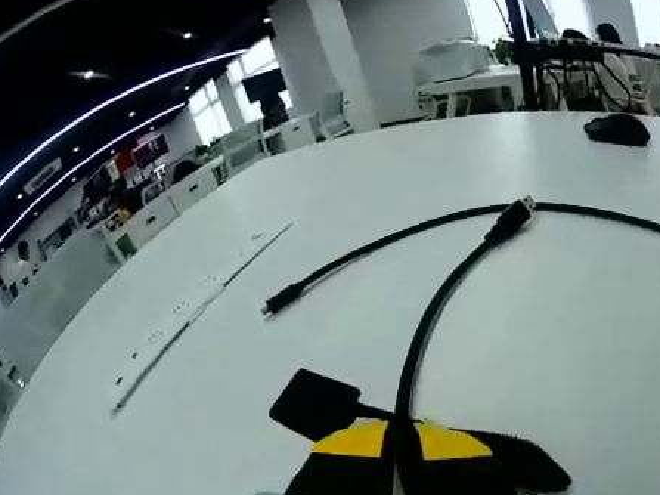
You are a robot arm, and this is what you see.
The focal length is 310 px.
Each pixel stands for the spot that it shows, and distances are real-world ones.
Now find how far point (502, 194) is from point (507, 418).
About 21.1 cm.
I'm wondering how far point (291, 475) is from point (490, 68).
My estimate is 283.2 cm.
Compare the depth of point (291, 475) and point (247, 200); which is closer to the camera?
Point (291, 475) is in front.
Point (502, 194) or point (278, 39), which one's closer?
The nearer one is point (502, 194).
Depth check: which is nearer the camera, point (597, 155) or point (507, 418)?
The nearer one is point (507, 418).
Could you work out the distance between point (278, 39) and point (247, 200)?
Best guess: 428.7 cm.
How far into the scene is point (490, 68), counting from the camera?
It's roughly 204.2 cm from the lens.
